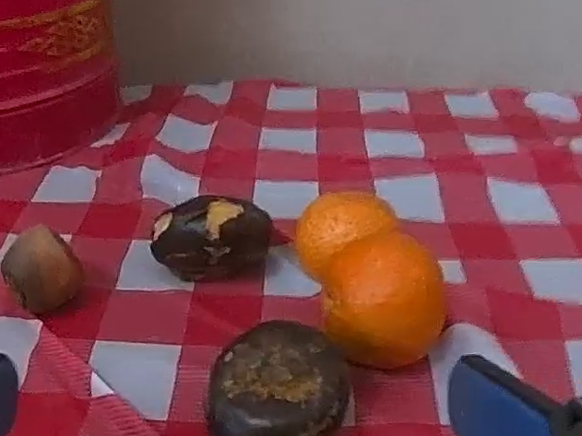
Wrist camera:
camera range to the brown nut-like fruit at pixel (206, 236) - 23.6cm
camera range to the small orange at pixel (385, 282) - 19.5cm
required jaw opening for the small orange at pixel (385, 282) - 3.7cm
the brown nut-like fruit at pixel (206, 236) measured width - 3.1cm
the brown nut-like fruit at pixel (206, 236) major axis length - 4.3cm
